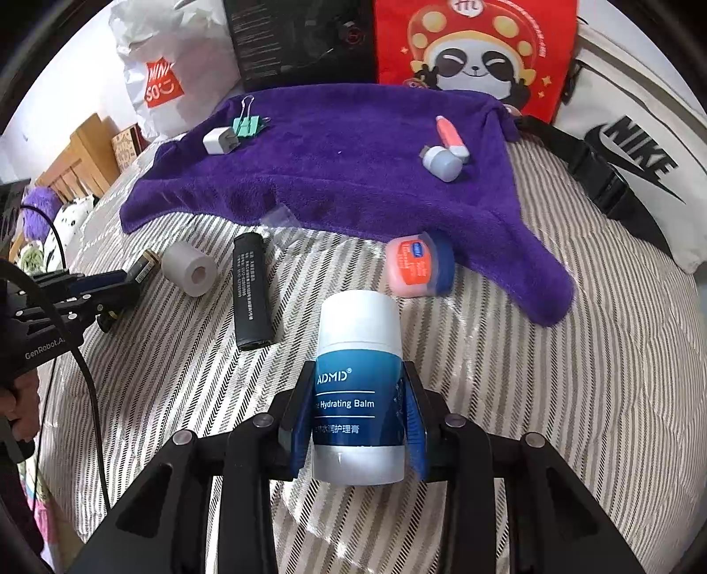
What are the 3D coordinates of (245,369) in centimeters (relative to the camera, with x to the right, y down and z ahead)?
(-6.2, 3.7, 13.5)

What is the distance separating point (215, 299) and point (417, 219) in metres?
0.13

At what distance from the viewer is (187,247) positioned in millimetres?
150

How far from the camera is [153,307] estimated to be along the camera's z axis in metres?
0.16

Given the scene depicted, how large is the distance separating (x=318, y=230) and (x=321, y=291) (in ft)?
0.15

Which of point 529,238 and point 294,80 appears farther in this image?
point 294,80

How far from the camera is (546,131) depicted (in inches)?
8.53

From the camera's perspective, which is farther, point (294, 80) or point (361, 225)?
point (294, 80)

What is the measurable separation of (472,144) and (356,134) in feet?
0.37

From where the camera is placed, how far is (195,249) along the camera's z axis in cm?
15.0

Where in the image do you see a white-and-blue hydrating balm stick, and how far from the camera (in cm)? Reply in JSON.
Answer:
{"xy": [359, 336], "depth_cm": 9.9}

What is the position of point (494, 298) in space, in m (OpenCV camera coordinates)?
(0.078, -0.001, 0.143)

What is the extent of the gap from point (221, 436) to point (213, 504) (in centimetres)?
7.4

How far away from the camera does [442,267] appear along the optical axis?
132 mm

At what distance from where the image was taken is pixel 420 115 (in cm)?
24.1

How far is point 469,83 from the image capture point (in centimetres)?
22.0

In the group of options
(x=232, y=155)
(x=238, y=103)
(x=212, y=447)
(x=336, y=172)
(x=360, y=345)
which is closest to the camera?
(x=212, y=447)

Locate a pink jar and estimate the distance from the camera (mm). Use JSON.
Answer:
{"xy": [416, 265], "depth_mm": 136}

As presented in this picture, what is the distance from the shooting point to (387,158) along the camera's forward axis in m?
0.21
